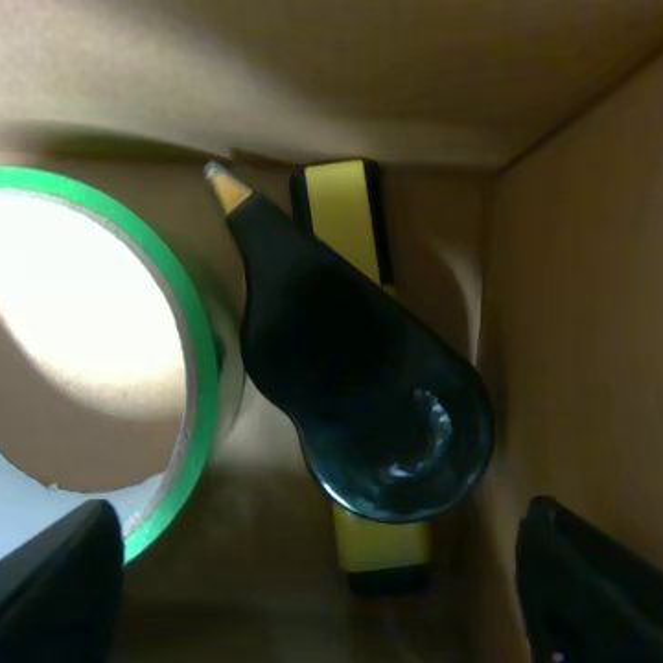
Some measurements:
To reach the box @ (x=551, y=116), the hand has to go right.
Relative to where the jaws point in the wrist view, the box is 2.4 inches up.
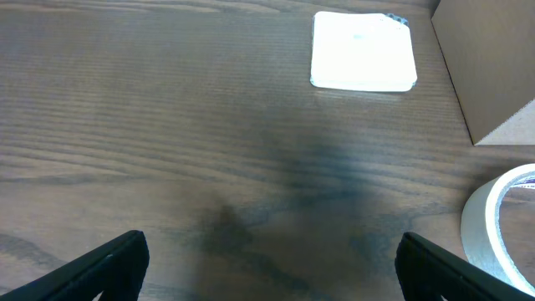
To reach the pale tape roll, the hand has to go right.
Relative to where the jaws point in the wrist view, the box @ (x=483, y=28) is 2.6 inches up.
